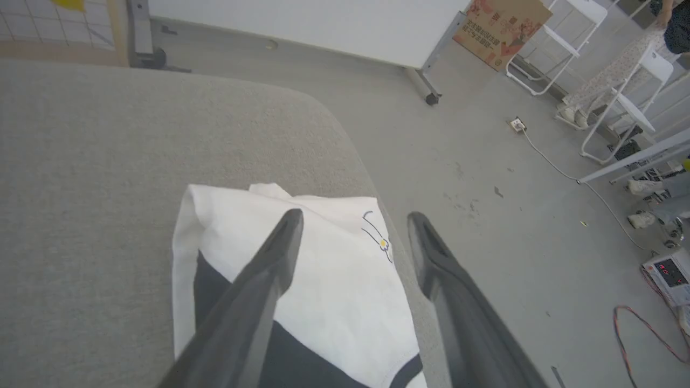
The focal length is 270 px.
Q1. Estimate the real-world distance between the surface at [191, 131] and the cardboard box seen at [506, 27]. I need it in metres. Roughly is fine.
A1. 2.38 m

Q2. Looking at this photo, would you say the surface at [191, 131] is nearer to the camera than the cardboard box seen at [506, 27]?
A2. Yep

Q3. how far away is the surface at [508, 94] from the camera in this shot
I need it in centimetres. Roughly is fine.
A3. 195 cm

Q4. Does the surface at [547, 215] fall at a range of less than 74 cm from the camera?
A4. Nope

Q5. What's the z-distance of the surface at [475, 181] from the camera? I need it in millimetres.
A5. 1173 mm

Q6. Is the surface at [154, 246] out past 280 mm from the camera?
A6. Nope

